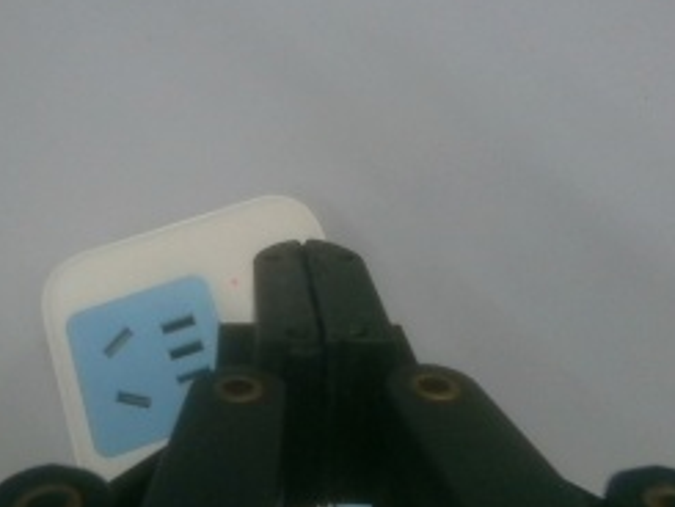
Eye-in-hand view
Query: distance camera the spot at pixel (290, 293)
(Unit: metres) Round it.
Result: 0.09 metres.
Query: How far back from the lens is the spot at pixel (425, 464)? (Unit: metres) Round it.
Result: 0.06 metres.
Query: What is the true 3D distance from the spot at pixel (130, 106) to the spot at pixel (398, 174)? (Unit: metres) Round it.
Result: 0.09 metres.
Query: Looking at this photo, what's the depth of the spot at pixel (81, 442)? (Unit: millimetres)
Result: 125 millimetres.
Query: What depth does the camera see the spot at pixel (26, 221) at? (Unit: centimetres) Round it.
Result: 17 centimetres.
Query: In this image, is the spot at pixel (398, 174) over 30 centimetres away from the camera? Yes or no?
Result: No.
